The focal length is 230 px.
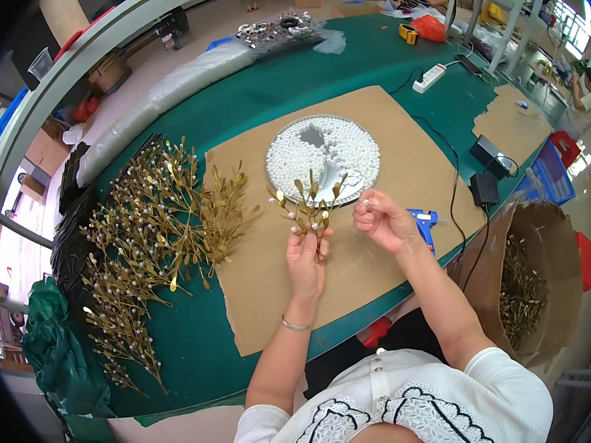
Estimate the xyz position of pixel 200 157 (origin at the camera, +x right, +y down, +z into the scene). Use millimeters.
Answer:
(-267, -175, 579)

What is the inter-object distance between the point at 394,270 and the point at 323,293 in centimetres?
14.6

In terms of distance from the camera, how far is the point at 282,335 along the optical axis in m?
0.352

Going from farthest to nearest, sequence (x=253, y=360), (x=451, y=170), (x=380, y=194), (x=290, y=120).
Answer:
1. (x=290, y=120)
2. (x=451, y=170)
3. (x=253, y=360)
4. (x=380, y=194)

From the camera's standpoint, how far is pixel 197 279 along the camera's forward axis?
0.466 m

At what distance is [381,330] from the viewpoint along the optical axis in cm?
66.3

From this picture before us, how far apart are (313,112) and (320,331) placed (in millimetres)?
534

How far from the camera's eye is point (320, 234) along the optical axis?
38.6 cm

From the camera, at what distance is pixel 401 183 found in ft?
1.478

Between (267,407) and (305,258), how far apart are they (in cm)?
25.6

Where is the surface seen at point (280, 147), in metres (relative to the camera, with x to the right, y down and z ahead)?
(-0.039, -0.179, 0.529)

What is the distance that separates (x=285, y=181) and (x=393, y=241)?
26.8cm

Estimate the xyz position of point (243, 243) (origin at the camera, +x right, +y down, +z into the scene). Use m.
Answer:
(-0.109, 0.047, 0.471)

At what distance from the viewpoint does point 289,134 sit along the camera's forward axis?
54.1cm

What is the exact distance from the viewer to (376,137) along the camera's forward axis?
1.631 ft

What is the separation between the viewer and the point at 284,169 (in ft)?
1.661

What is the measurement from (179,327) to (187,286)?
0.331ft

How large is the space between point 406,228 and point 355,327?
0.211 metres

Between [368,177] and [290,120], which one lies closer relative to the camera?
[368,177]

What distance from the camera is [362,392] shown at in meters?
0.239

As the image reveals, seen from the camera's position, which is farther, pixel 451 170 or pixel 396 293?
pixel 451 170

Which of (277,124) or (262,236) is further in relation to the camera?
(277,124)

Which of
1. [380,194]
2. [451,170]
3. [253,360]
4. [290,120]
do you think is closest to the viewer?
[380,194]
